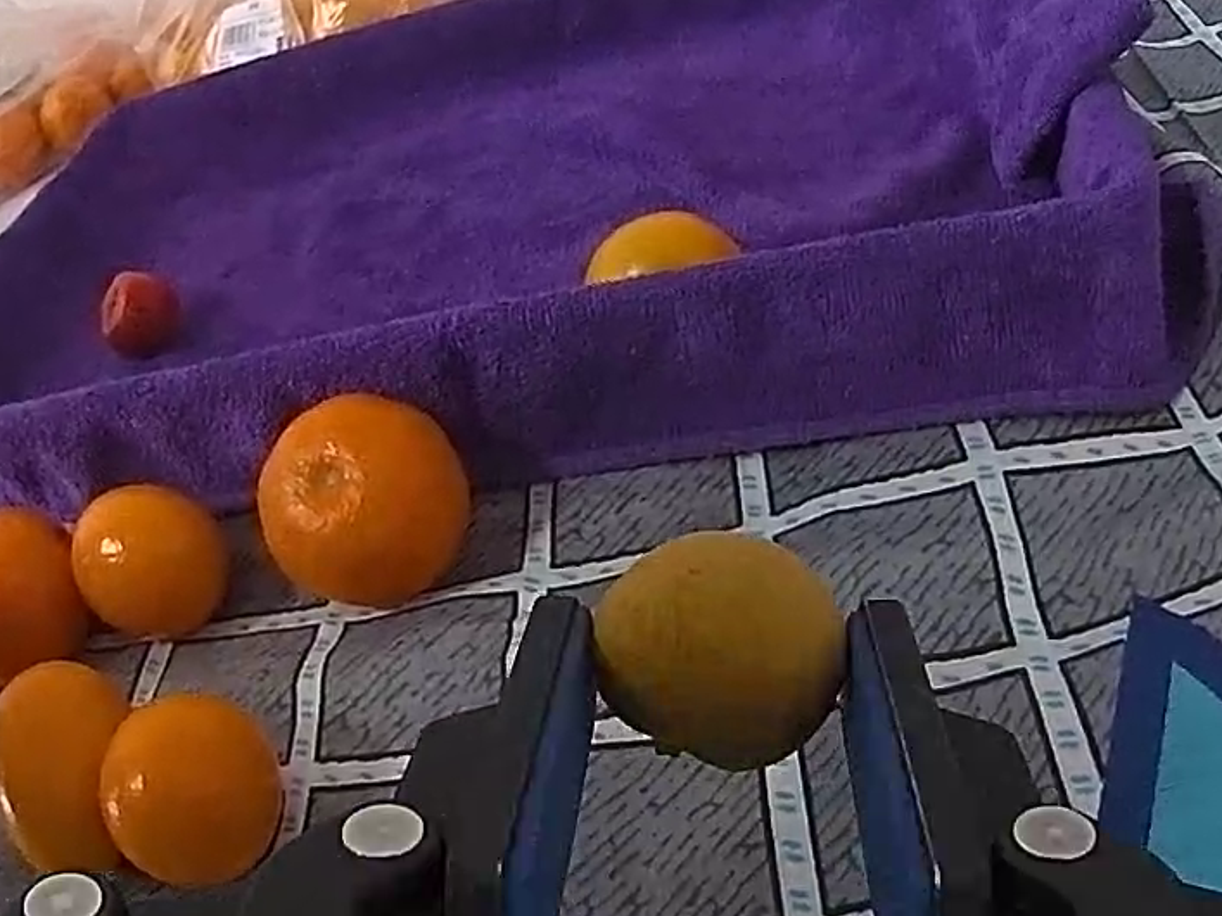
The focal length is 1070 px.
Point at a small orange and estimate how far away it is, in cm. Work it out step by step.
Location: (356, 483)
Edge pixels: (338, 601), (388, 399)
Size in pixels = √((388 - 338)² + (601 - 399)²) = 208 px
Actual size ≈ 3.8 cm
Distance from the camera = focal length · actual size / size in pixels = 1070 · 3.8 / 208 = 19.5 cm
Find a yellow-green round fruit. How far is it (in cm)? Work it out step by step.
Location: (721, 638)
Edge pixels: (618, 577), (824, 715)
Size in pixels = √((824 - 618)² + (715 - 577)²) = 248 px
Actual size ≈ 2.5 cm
Distance from the camera = focal length · actual size / size in pixels = 1070 · 2.5 / 248 = 10.8 cm
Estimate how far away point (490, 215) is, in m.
0.29
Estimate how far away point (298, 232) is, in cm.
31.6
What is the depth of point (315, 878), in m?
0.07
